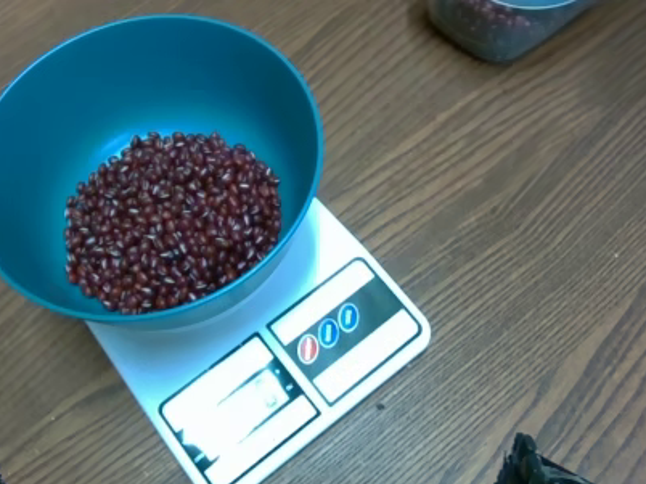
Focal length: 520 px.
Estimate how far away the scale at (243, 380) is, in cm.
28.7
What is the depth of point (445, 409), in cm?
28.5
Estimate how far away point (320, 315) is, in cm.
29.1
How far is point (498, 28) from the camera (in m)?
0.337
